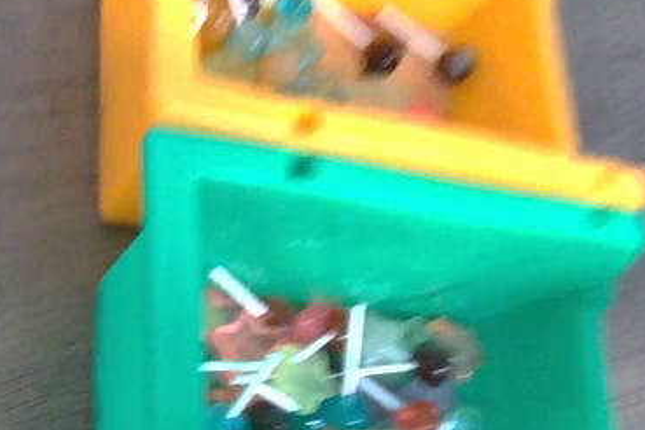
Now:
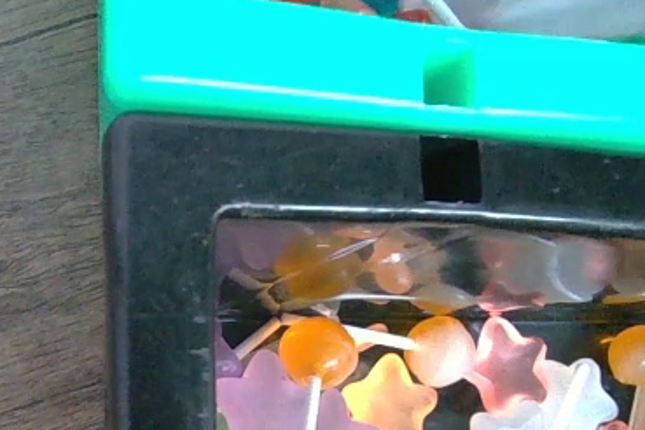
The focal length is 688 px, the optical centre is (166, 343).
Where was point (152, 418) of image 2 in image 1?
moved
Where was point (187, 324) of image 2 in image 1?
moved
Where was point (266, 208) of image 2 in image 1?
moved
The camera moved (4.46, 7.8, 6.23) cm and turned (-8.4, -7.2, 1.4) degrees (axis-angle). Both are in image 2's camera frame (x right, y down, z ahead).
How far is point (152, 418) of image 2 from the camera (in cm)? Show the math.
In image 1: it moved, so can't triangulate
Depth ≈ 6.4 cm
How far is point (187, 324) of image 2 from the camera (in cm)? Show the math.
In image 1: it moved, so can't triangulate
Depth ≈ 6.4 cm
